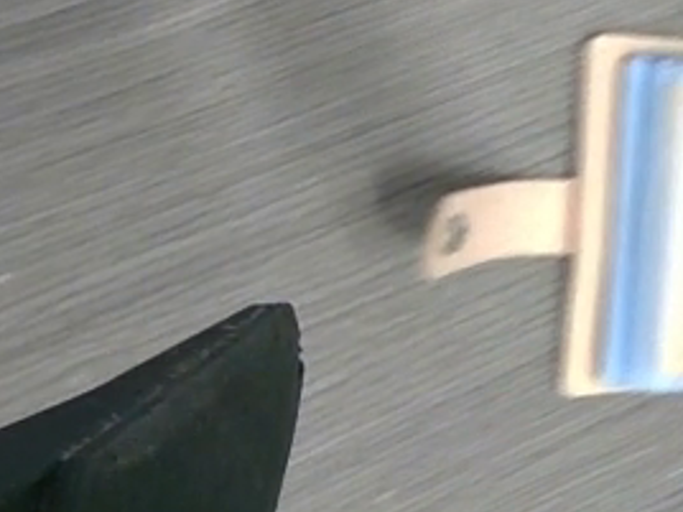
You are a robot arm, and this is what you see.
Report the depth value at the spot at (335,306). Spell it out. thirty centimetres
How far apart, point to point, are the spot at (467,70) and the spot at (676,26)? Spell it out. six centimetres
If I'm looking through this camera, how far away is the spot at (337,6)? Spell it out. twenty-eight centimetres
